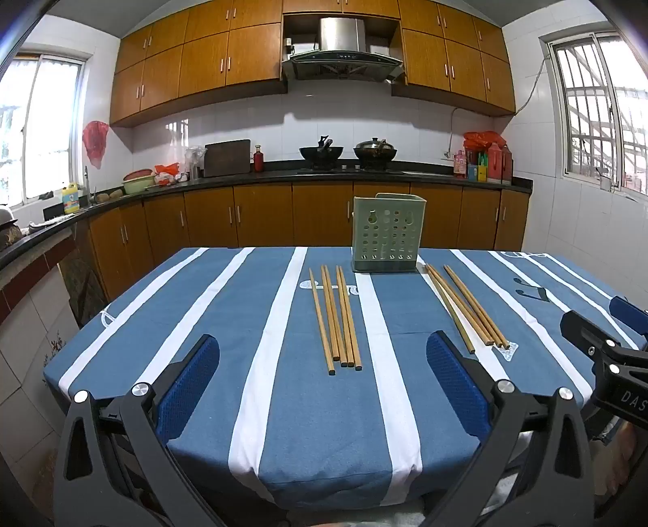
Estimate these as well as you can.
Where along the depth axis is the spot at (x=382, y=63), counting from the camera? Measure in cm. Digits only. 130.5
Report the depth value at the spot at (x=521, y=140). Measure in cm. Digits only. 148.3
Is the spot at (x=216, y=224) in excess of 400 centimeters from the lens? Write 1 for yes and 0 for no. 0
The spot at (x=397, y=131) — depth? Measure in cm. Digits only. 188.5
